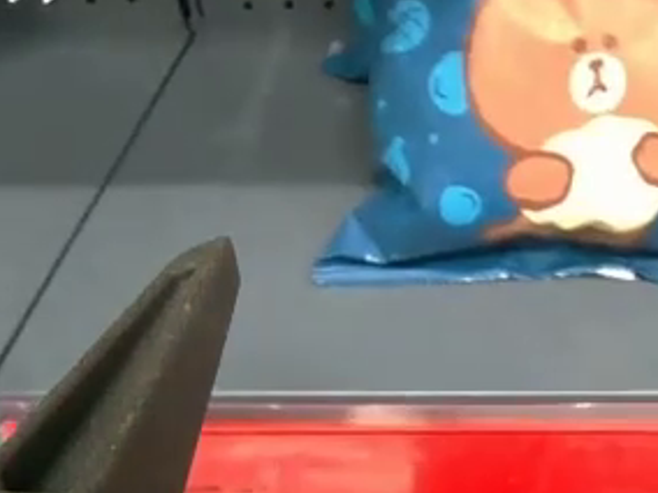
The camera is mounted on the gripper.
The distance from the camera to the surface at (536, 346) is 25.6 centimeters.
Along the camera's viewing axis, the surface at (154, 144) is 38.4 centimeters out.
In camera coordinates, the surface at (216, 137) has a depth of 38.3 centimeters.
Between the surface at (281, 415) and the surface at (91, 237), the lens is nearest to the surface at (281, 415).
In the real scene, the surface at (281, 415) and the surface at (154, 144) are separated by 17.9 centimeters, point to point.
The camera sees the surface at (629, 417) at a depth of 23.0 centimeters.
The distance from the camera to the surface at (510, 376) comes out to 24.8 centimeters.
